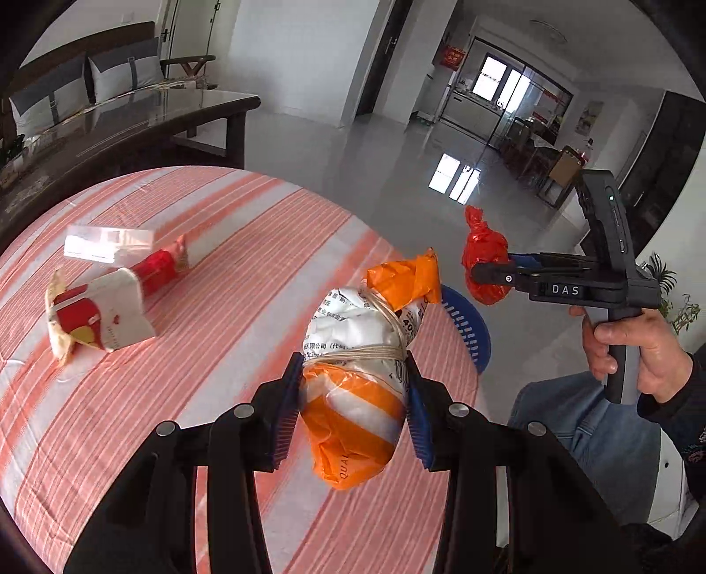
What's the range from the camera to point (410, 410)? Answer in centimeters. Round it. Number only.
10
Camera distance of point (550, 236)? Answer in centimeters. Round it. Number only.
201
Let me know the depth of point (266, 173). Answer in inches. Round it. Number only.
49
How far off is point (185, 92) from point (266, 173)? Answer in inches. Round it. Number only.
27
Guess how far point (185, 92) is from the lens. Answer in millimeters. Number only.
570
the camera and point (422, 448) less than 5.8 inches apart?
yes
